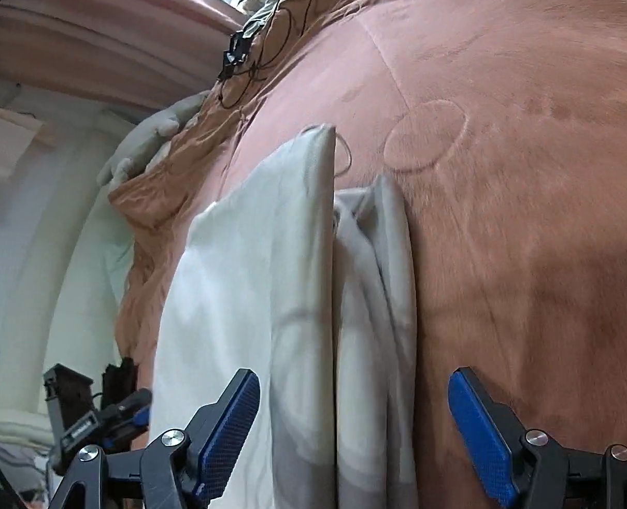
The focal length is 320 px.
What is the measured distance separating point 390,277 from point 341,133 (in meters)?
0.170

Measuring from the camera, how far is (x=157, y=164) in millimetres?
1125

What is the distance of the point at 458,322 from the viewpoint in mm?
112

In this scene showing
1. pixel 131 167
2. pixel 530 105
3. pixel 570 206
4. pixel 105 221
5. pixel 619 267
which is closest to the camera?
pixel 619 267

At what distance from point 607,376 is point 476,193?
0.093 meters

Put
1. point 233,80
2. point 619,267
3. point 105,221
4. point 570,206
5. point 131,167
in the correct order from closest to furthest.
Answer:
point 619,267 < point 570,206 < point 233,80 < point 131,167 < point 105,221

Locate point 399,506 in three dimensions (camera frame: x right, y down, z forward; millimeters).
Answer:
(27, 87, 82)

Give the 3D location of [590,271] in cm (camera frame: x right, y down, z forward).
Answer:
(8.8, 0.2, 7.4)

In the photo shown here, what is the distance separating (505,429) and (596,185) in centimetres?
9.0

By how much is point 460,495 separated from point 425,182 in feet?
0.474

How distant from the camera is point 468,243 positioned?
0.122 meters

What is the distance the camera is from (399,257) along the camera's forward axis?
0.130 metres

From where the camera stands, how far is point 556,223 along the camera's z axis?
0.089 meters

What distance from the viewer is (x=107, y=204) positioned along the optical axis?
4.743 ft

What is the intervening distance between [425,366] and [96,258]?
1614 millimetres

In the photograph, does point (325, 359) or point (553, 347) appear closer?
point (553, 347)

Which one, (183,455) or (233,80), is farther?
(233,80)

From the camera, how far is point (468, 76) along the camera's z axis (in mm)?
154

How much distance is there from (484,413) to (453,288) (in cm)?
5.8

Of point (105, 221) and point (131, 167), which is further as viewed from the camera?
point (105, 221)

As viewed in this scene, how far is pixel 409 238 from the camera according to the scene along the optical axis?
0.149 meters

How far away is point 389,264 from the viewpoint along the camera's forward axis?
12.9 centimetres

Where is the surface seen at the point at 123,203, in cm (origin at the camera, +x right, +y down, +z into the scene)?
(-77.3, -22.4, 111.7)
